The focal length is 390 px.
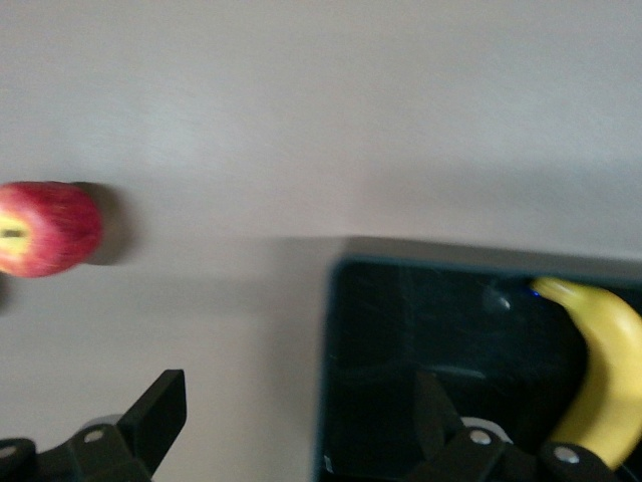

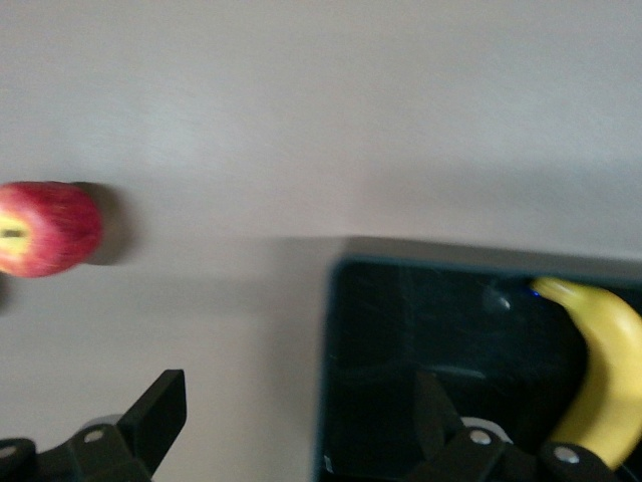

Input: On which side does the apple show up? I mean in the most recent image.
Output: left
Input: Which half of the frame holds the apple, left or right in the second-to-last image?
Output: left
